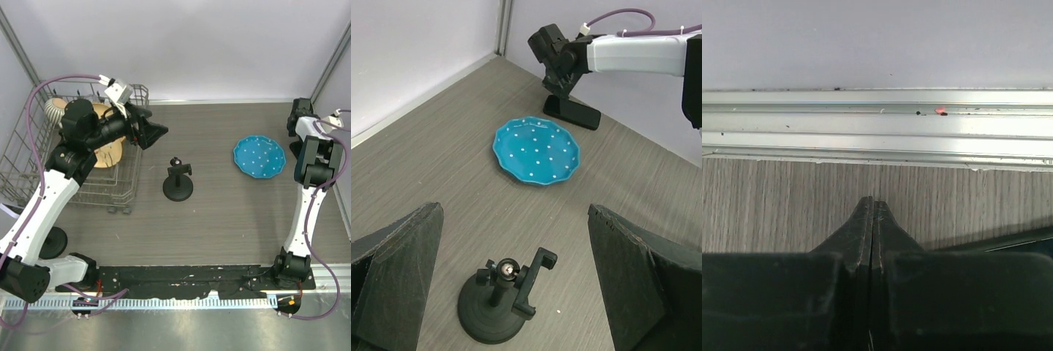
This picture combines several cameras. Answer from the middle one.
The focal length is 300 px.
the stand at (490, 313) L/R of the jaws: left
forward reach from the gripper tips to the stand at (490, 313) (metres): 0.039
